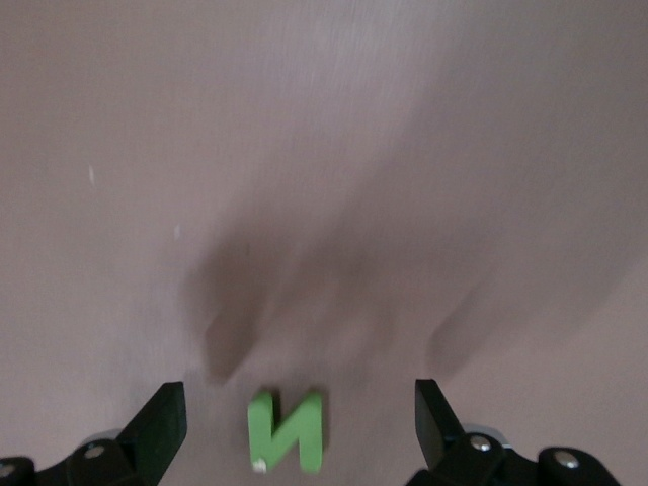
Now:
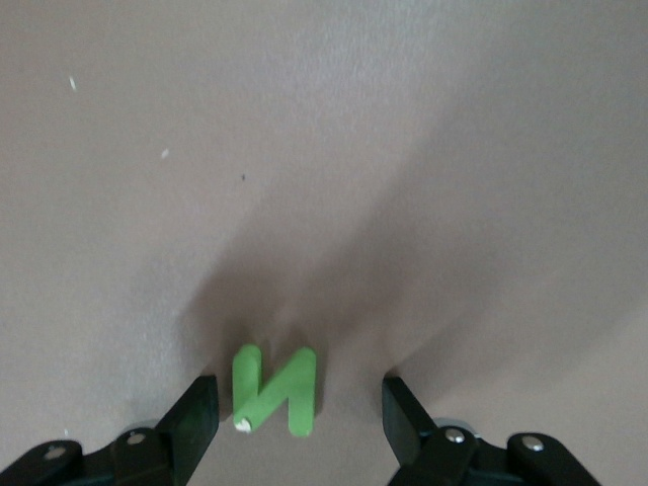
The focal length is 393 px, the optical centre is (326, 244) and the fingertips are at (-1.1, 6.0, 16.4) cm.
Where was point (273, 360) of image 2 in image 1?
[284, 405]
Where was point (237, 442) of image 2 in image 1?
[256, 480]
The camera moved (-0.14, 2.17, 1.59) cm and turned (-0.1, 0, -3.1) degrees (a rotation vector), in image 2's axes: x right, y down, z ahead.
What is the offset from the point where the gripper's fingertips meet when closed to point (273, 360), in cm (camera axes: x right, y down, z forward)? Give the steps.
Match in image 1: (284, 405)
Lens distortion: small
Corrected for the turn = (284, 405) rotated by (0.1, 0, 3.1) degrees = (275, 402)
Disparity in y = 402 - 360 = 42 px
Pixels from centre = 402 - 244 = 158 px
Depth = (focal length * move down - pixels from centre * move ahead) / disparity = (393 * 2.17 - 158 * 1.59) / 42 = (852.81 - 251.22) / 42 = 601.59 / 42 = 14.3 cm
Right of the camera = (x - centre x) * depth / focal length = (273 - 326) * 14.3 / 393 = -1.9 cm
Down from the camera = (y - centre y) * depth / focal length = (360 - 244) * 14.3 / 393 = 4.2 cm
Offset = (right, down, depth) - fingertips = (-1.9, 4.2, 14.3) - (-1.1, 6.0, 16.4) = (-0.8, -1.8, -2.1) cm
Between the fingers? no
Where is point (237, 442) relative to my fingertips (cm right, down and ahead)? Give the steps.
Match in image 1: (256, 480)
Lens distortion: small
Corrected for the turn = (256, 480) rotated by (0.1, 0, 3.1) degrees = (243, 475)
Disparity in y = 475 - 442 = 33 px
Pixels from centre = 475 - 244 = 231 px
Depth = (focal length * move down - pixels from centre * move ahead) / disparity = (393 * 2.17 - 231 * 1.59) / 33 = (852.81 - 367.29) / 33 = 485.52 / 33 = 14.7 cm
Right of the camera = (x - centre x) * depth / focal length = (237 - 326) * 14.7 / 393 = -3.3 cm
Down from the camera = (y - centre y) * depth / focal length = (442 - 244) * 14.7 / 393 = 7.4 cm
Offset = (right, down, depth) - fingertips = (-3.3, 7.4, 14.7) - (-1.1, 6.0, 16.4) = (-2.2, 1.4, -1.7) cm
Between the fingers? maybe
